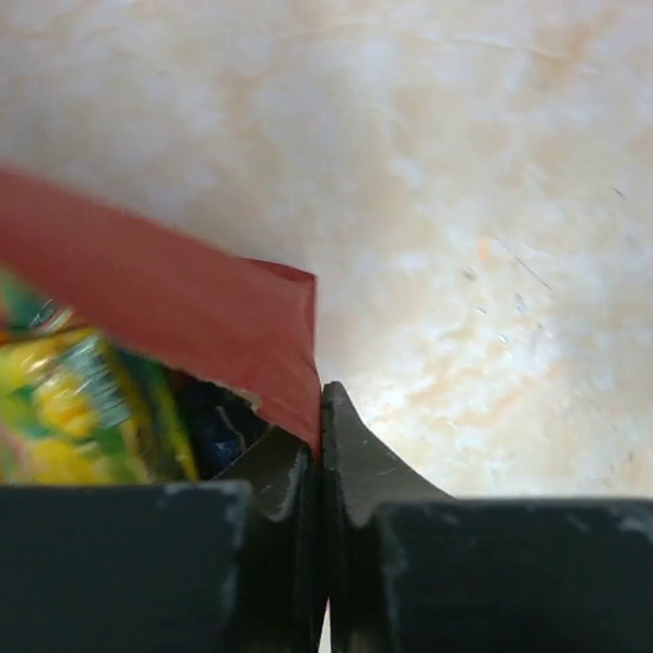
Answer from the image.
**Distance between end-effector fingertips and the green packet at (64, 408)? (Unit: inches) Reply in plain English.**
Straight-line range from the fingertips to the green packet at (64, 408): 4.5 inches.

